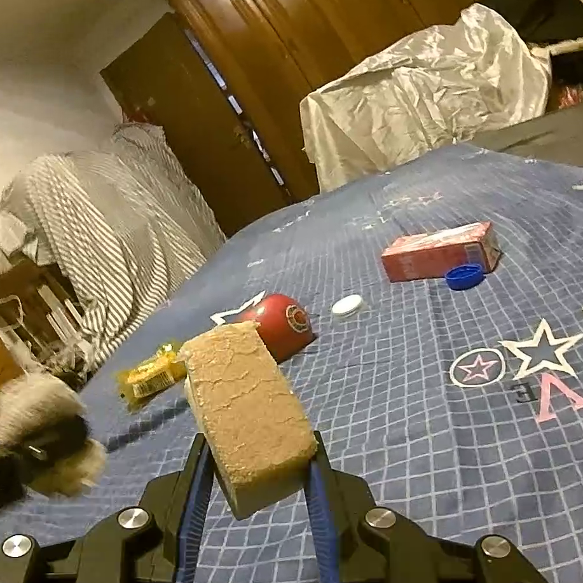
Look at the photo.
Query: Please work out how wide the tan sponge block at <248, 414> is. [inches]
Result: about 1.1 in
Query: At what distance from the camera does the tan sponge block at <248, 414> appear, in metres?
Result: about 0.109 m
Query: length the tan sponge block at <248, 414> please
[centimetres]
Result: about 5.7 cm
